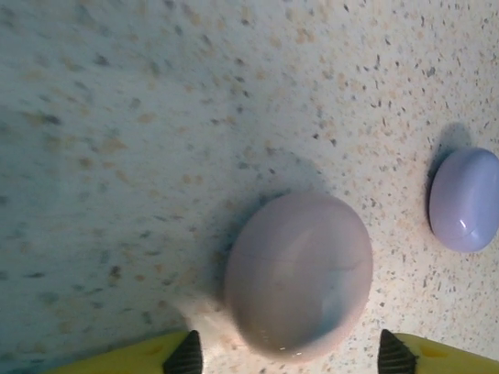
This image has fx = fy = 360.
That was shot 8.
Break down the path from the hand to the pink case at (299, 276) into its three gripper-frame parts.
right: 0.2 cm / up: 1.9 cm / forward: 0.6 cm
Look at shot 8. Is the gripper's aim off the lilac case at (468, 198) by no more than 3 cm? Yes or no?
no
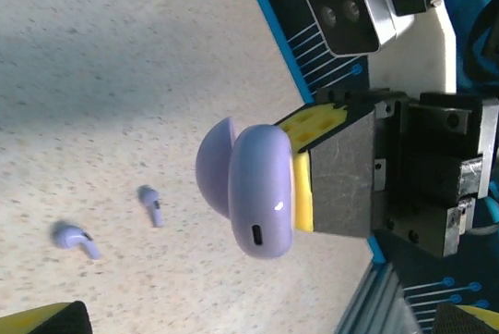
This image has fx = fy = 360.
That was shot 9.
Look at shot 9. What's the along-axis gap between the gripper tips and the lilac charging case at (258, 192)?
~3.6 cm
